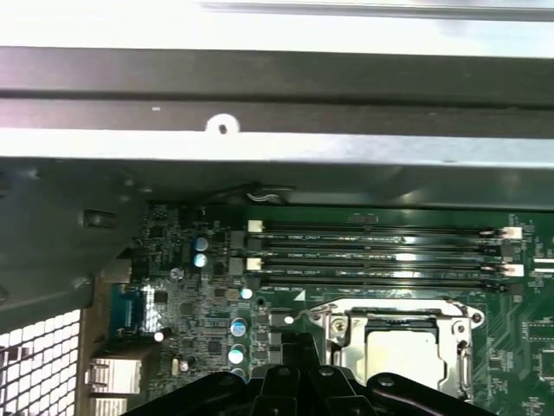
Operator: Roughly how far is the cpu located at 405,358 from the case wall located at 259,96 in the actual scene?
A) 18 cm B) 36 cm
Robot: A
Operator: Roughly how far is the surface at 396,311 from the surface at 492,352 in the actual scene?
A) 23 cm B) 6 cm C) 12 cm
Robot: B
Operator: Roughly how far is the surface at 8,207 from the surface at 331,396 in the actual scene?
A) 10 cm B) 5 cm
Robot: A
